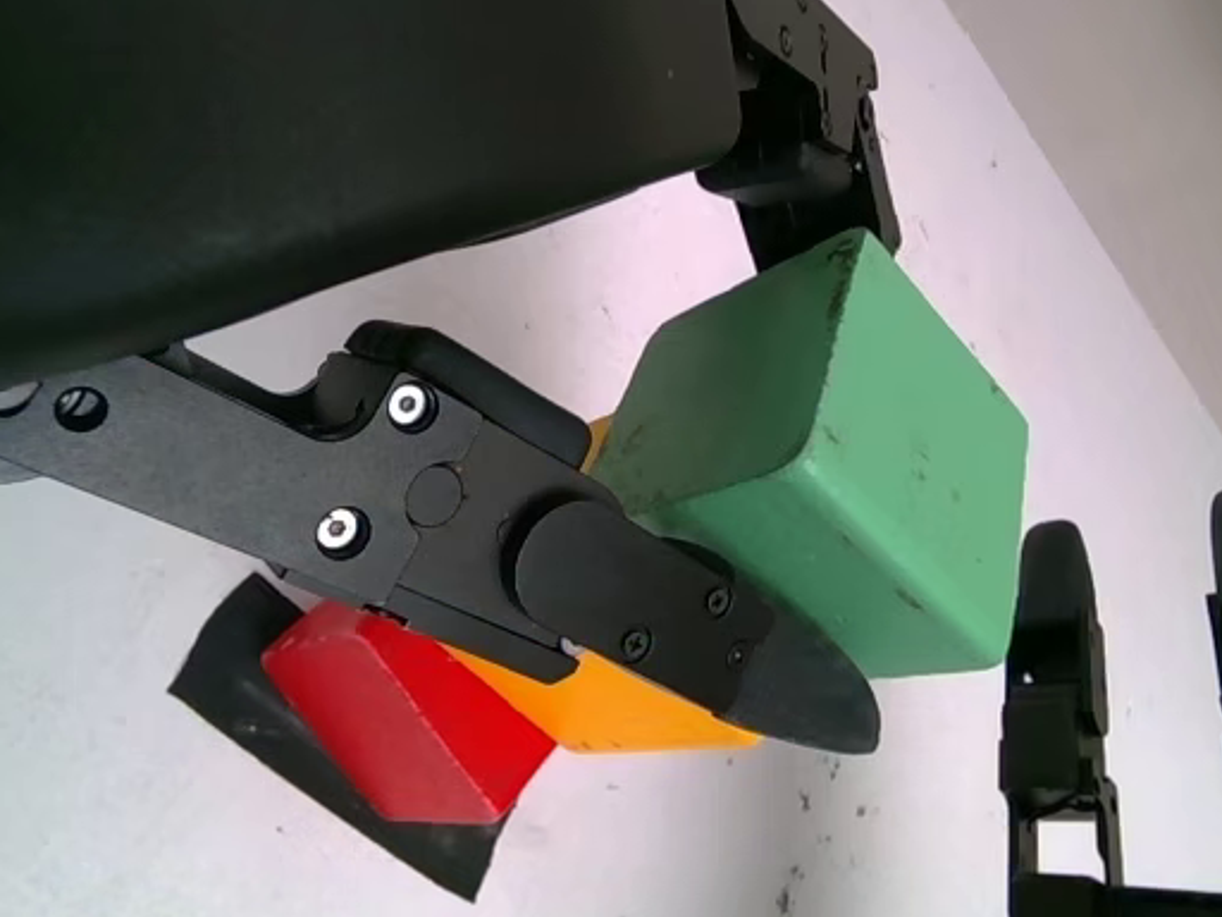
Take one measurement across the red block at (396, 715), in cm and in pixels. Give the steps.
Actual span: about 5.6 cm
Endpoints: (292, 626), (506, 811)
Span in pixels = sqrt((506 - 292)^2 + (811 - 626)^2) = 283 px
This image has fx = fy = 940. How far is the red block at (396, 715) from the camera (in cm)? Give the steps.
Depth = focal length * actual span / span in pixels = 940 * 5.6 / 283 = 18.6 cm
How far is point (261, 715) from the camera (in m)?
0.200
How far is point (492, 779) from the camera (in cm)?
17.6
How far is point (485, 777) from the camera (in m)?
0.175
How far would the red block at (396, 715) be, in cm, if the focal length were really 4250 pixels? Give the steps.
Depth = focal length * actual span / span in pixels = 4250 * 5.6 / 283 = 84.1 cm
